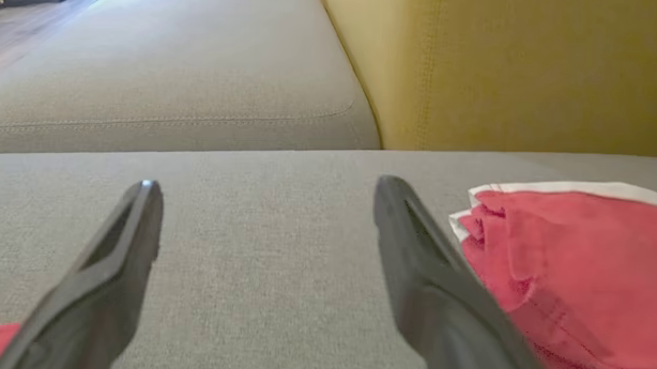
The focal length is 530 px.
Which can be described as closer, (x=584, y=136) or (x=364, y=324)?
(x=364, y=324)

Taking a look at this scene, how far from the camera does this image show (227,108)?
2.079ft

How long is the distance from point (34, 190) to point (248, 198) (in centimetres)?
16.4

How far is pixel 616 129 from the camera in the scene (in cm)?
61.4

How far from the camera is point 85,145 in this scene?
603 mm

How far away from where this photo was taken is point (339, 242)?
1.064 ft

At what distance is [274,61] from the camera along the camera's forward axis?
743 millimetres

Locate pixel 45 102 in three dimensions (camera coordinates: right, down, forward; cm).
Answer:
(-35.6, -10.3, 62.2)

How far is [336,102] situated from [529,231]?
443 millimetres

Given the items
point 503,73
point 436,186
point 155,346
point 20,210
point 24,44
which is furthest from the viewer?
point 24,44

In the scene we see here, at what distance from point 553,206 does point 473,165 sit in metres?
0.146

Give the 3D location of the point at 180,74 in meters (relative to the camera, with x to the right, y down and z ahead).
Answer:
(-0.197, -0.147, 0.679)

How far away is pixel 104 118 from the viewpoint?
61.0 cm

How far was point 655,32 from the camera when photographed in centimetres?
55.8

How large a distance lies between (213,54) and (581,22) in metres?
0.464

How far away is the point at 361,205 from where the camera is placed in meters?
0.366

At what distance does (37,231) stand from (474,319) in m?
0.320

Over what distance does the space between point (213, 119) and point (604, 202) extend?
0.432 metres

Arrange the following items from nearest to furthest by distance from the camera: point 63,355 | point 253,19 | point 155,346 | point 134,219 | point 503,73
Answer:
point 63,355, point 134,219, point 155,346, point 503,73, point 253,19

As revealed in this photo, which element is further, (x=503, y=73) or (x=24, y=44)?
(x=24, y=44)

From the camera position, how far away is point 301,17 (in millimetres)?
991

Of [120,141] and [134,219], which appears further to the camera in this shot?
[120,141]

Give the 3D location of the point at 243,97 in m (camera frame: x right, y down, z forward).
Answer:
(-0.107, -0.109, 0.650)
